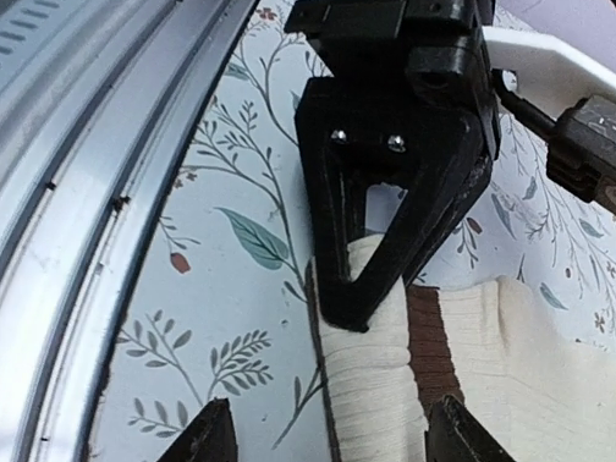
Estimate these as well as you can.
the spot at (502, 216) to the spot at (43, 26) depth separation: 2.5 in
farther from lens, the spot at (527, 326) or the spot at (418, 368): the spot at (527, 326)
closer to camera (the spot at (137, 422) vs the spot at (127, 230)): the spot at (137, 422)
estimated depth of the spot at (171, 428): 4.6 in
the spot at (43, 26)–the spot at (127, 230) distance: 5.1 in
